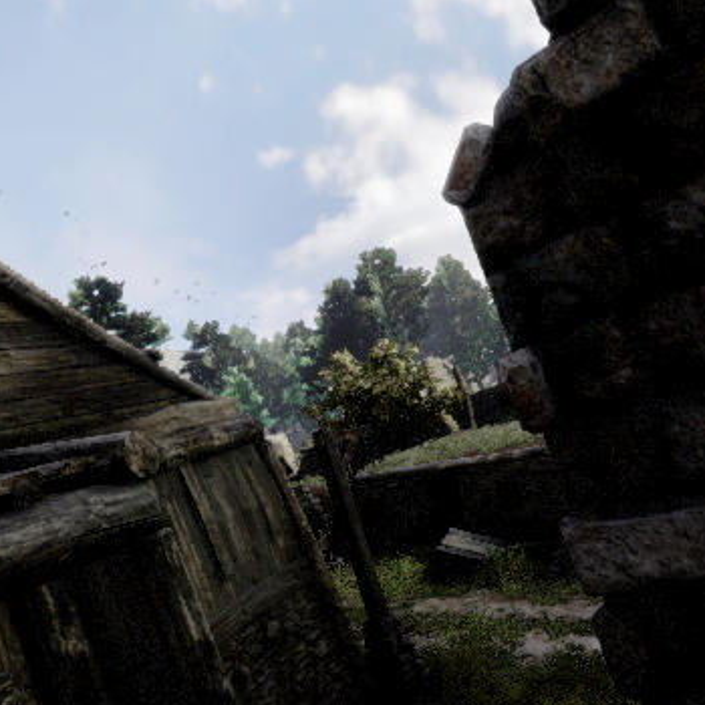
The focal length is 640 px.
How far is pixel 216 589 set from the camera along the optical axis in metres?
8.52

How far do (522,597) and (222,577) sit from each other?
8.63 metres

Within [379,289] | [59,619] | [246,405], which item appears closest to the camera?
[59,619]

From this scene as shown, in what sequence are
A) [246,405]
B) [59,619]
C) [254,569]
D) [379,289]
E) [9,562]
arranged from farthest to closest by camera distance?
[246,405], [379,289], [254,569], [59,619], [9,562]

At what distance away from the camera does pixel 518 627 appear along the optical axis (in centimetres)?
1273

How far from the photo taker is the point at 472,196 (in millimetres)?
3396

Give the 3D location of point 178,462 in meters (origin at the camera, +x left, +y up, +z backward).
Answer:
(2.47, -1.56, -8.75)

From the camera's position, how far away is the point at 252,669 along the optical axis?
856 centimetres

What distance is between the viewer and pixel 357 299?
52.1 metres

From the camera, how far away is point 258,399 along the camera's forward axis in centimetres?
5607

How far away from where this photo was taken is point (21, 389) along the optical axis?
23.6 ft

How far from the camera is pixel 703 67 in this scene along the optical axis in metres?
2.80

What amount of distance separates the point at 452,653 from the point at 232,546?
5532mm

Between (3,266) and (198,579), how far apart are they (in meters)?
4.66

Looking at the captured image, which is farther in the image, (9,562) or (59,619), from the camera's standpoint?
(59,619)

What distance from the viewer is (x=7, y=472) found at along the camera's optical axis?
19.4ft

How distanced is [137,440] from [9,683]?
277 centimetres

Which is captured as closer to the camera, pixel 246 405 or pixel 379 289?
pixel 379 289

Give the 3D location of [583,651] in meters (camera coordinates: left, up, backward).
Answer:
(-3.62, -4.81, -10.53)

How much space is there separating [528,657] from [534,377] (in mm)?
10074

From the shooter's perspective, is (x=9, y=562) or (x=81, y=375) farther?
(x=81, y=375)

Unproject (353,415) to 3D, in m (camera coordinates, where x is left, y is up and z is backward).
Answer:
(0.11, -3.35, -33.03)

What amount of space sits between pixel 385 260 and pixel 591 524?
49.7 metres
